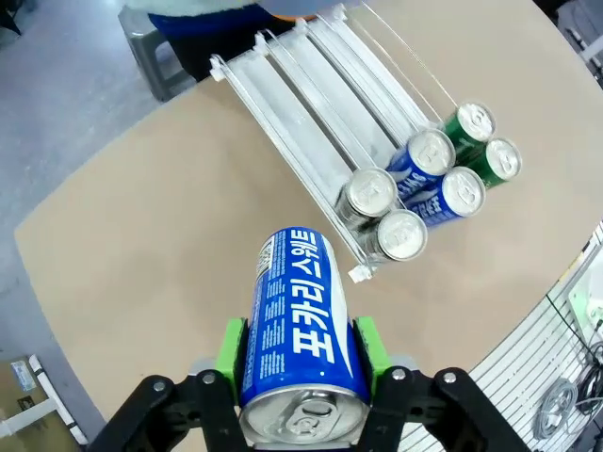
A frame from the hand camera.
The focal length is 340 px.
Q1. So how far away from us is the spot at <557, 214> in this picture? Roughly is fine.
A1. Approximately 48 cm

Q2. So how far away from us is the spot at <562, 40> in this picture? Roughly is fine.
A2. Approximately 54 cm

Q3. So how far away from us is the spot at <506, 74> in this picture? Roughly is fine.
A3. Approximately 50 cm

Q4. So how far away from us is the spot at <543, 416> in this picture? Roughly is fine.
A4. Approximately 54 cm

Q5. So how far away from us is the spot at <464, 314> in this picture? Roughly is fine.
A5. Approximately 45 cm

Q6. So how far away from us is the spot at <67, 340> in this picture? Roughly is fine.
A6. Approximately 41 cm

